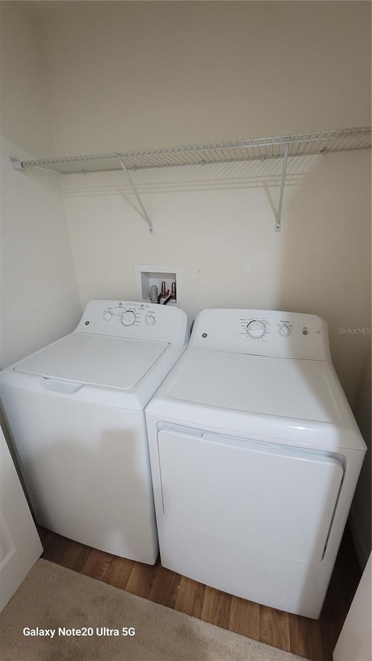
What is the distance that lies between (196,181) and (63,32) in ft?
2.96

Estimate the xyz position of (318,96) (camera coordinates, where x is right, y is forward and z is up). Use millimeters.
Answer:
(537, 1086, 953)

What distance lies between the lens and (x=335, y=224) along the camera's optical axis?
123cm

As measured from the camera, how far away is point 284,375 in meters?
1.06

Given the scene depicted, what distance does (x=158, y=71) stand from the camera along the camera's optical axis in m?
1.21

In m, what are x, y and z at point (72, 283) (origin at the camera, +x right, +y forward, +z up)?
(-0.71, 1.68, 0.30)

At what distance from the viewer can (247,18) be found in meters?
1.06

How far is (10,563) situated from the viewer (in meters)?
1.14

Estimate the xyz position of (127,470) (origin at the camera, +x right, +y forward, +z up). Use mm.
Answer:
(-222, 1017, -532)

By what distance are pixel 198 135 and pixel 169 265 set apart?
628 millimetres

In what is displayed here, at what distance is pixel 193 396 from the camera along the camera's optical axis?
3.08ft

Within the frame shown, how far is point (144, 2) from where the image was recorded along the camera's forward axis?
112 centimetres

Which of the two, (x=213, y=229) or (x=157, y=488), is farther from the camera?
(x=213, y=229)

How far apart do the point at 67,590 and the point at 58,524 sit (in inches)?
10.2

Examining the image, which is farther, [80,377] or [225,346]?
[225,346]

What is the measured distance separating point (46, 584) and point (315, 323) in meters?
1.70

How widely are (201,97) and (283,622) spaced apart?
2.25 metres

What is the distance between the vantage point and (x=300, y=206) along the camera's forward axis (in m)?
1.24

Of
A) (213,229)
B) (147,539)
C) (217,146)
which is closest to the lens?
(217,146)

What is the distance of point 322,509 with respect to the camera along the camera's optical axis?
83 cm

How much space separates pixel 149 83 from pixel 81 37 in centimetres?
37

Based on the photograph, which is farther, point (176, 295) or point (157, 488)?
point (176, 295)

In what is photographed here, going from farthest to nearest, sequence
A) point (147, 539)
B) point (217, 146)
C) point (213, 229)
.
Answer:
point (213, 229) → point (147, 539) → point (217, 146)
